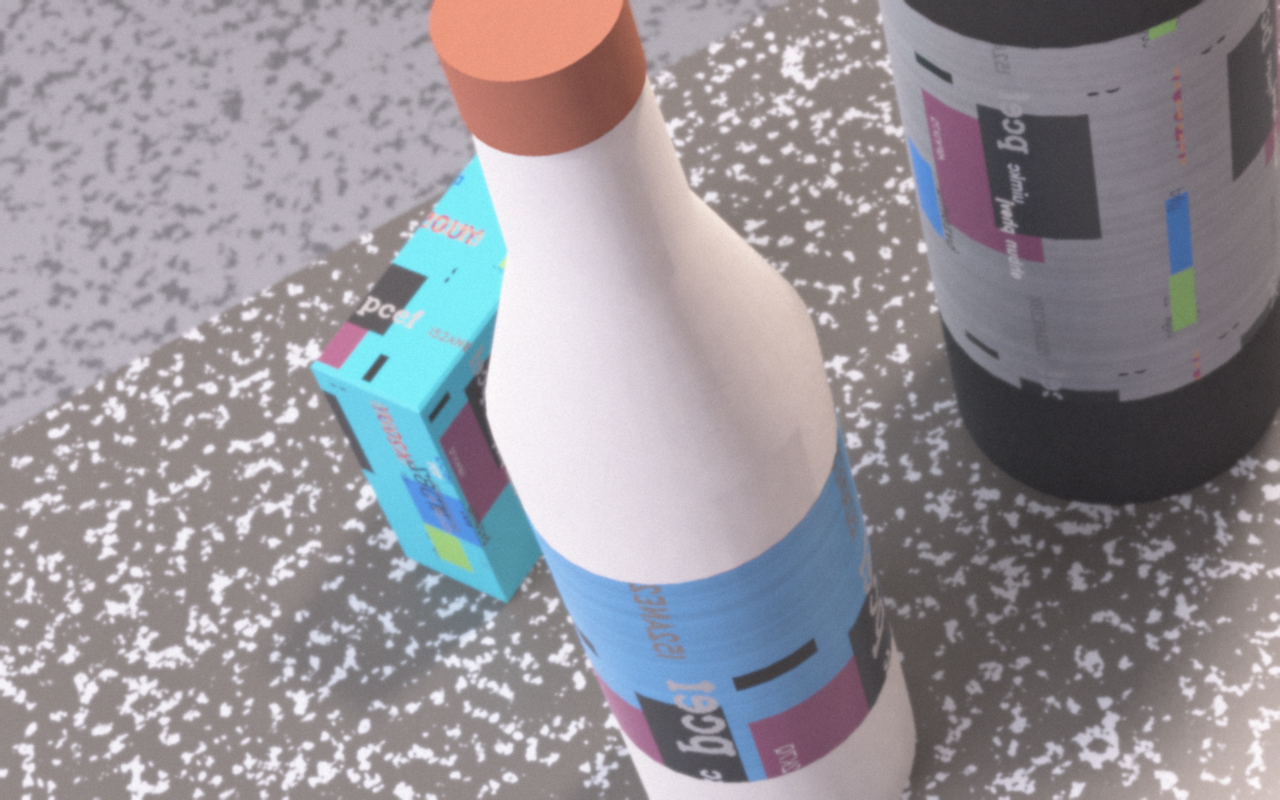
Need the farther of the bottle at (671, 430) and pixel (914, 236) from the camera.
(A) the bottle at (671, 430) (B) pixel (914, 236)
B

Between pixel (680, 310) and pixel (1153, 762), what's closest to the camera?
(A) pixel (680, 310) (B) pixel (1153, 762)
A

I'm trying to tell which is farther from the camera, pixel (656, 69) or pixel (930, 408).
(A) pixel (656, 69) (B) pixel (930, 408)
A

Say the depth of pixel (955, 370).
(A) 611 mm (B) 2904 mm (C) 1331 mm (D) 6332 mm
A

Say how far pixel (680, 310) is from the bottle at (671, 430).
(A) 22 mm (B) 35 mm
A

